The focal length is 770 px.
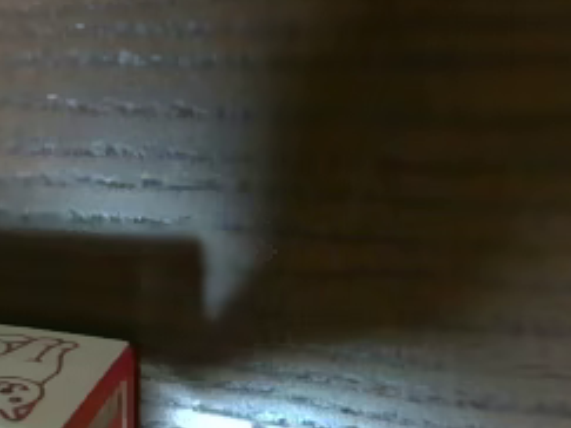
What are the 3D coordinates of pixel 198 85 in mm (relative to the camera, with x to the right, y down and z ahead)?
(-11, -16, 99)

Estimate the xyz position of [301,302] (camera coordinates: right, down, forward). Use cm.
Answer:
(0.2, 1.2, 10.5)

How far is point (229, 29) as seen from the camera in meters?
0.098

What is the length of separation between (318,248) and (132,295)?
0.027 metres

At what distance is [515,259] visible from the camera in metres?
0.102

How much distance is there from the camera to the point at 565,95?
97mm

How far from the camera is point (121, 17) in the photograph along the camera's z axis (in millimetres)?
98

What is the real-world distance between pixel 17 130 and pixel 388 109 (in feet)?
0.160

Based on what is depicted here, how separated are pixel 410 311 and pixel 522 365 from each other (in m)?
0.015

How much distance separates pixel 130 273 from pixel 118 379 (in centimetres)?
1.5

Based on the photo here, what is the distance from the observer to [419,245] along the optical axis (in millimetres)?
102

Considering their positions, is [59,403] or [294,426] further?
[294,426]

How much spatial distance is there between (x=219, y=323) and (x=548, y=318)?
0.134 feet

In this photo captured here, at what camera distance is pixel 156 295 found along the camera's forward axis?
107 millimetres

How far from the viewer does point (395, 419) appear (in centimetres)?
10.8

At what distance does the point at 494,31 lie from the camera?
96 mm

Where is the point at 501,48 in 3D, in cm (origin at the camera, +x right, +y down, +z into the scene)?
(2.3, -1.8, 9.6)

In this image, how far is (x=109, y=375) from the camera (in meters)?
0.100

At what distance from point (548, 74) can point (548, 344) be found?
33mm
